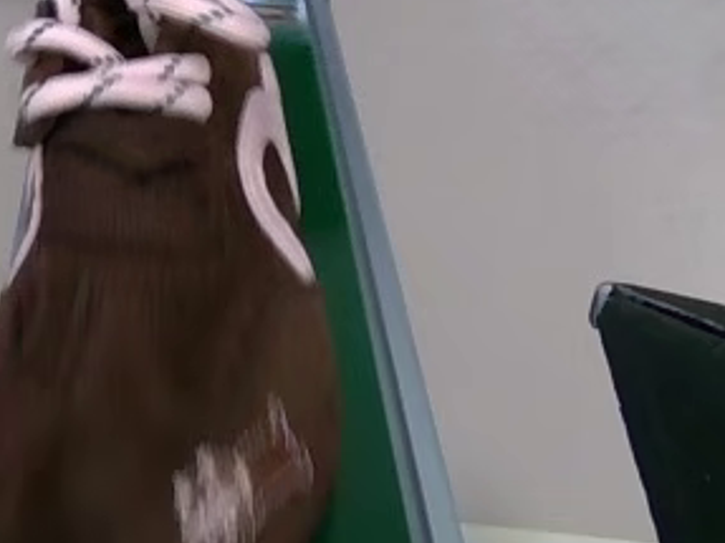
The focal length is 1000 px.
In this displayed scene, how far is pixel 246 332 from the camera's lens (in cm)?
13.5

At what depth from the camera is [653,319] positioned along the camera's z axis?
10.4cm

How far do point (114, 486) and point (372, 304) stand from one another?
85 millimetres

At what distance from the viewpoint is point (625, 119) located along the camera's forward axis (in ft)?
1.37

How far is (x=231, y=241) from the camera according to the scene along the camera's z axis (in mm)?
138

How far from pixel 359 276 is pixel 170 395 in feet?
0.27

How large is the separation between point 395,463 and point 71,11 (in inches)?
3.55

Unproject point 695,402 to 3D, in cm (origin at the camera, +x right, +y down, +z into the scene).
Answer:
(2.9, 1.2, 9.5)

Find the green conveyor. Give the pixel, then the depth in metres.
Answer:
[377, 496], 0.164 metres

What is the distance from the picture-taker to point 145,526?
0.12 meters

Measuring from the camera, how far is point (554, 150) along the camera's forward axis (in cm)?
39.8

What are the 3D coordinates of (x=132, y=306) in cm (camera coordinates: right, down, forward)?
(-3.1, 0.5, 13.1)

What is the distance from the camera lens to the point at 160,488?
0.413ft

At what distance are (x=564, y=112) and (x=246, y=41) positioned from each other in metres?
0.29

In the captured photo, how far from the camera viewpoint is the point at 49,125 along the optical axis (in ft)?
0.46

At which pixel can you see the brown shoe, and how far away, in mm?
(147, 369), 129 mm
